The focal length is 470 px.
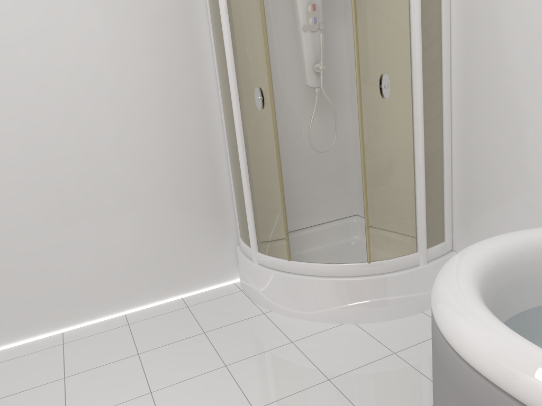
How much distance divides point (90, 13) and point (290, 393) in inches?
78.9

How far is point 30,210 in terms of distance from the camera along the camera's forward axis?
2.38 meters

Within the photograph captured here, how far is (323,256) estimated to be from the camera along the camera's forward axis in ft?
9.51

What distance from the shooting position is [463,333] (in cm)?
104

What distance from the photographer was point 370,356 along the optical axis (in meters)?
2.04

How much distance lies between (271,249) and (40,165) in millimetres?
1244

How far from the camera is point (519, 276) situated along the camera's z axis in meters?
1.43

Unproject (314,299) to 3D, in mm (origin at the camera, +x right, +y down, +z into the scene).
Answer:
(215, 482, 2341)

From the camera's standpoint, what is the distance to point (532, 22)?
180cm

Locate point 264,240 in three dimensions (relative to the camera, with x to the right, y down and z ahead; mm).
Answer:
(-32, 196, 2467)

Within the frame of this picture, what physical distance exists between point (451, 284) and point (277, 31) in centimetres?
196

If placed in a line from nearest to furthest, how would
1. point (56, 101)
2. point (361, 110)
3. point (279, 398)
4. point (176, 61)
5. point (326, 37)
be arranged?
point (279, 398) → point (361, 110) → point (56, 101) → point (176, 61) → point (326, 37)

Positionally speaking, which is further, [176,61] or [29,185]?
[176,61]

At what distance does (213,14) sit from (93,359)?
1.82 metres

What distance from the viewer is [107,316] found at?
2654mm

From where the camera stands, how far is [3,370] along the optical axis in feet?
7.41

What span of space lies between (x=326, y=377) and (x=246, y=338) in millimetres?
499

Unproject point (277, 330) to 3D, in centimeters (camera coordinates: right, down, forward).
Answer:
(3, 63, 233)

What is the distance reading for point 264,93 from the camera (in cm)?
219

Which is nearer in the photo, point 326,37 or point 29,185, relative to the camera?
point 29,185

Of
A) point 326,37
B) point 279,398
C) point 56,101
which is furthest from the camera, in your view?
point 326,37

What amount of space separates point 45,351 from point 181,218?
98 centimetres

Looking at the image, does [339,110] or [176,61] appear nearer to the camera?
[176,61]
